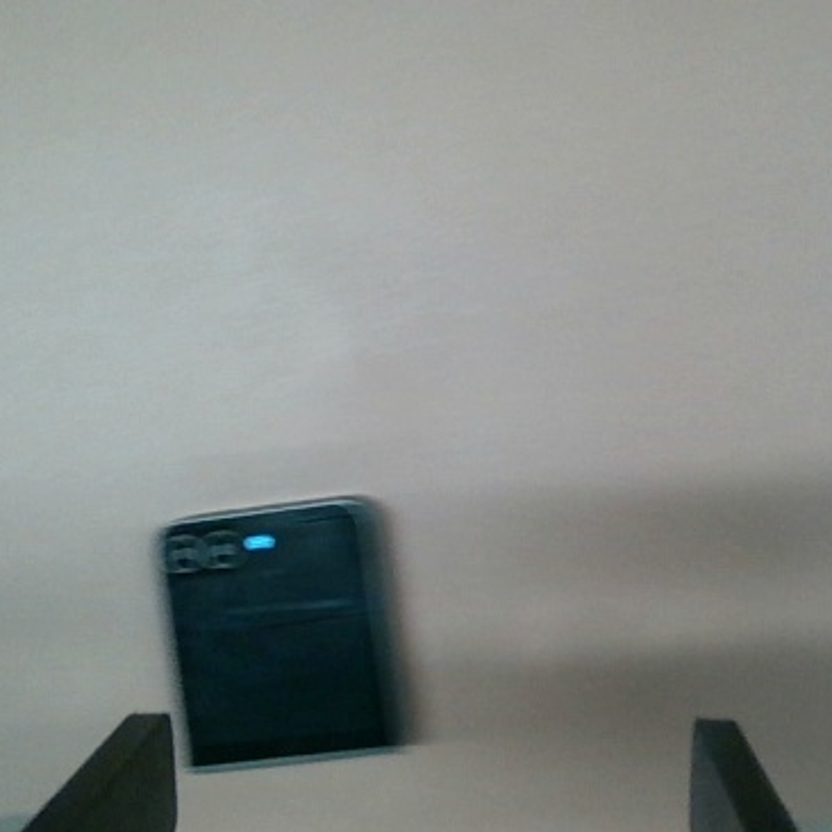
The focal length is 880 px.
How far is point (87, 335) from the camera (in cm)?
30.0
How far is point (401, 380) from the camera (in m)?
0.29
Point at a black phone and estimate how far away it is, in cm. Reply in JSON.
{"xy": [278, 598], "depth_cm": 29.5}
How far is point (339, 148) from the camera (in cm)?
29.2
